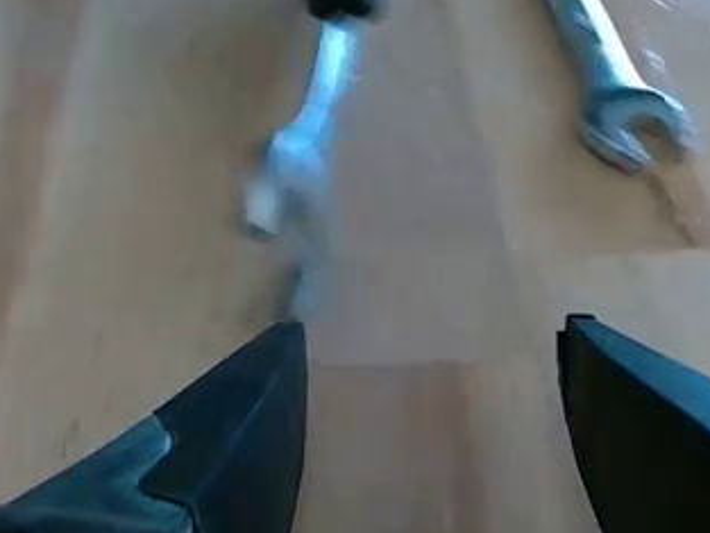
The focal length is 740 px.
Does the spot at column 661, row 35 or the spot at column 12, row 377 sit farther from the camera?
The spot at column 661, row 35.
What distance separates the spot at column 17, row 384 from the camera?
5 inches.
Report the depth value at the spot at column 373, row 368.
5 inches.
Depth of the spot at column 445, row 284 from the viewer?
5 inches.
